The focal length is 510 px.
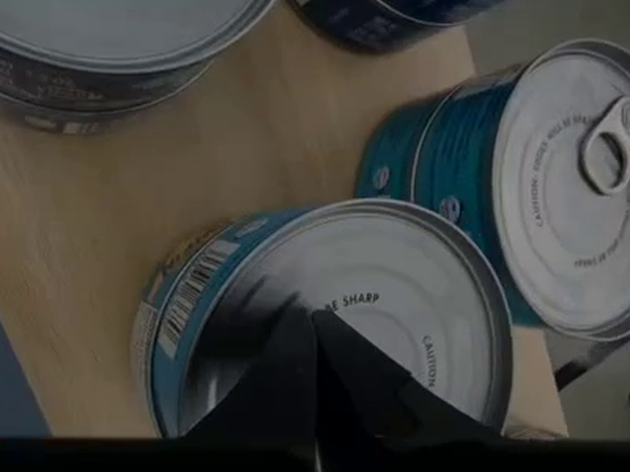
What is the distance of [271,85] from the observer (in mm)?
170

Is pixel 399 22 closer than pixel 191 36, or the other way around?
pixel 191 36

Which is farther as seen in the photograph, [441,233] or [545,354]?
[545,354]

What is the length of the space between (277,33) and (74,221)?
0.090m

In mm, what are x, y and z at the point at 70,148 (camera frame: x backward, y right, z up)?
(-139, -69, 25)

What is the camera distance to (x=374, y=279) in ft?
0.373

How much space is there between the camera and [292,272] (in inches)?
4.18

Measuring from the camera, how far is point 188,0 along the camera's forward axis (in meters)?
0.091

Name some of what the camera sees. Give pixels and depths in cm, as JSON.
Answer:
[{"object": "teal tin", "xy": [394, 274], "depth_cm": 11.6}]

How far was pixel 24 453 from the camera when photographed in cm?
3.3

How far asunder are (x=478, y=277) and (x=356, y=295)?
33mm

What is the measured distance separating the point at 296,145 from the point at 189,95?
1.55 inches

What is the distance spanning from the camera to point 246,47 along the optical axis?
16.7cm

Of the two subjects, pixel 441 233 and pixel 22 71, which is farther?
pixel 441 233

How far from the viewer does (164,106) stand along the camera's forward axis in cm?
15.3

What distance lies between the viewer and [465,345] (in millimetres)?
127

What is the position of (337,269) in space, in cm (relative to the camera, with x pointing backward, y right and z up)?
(-11.0, 0.5, -0.7)
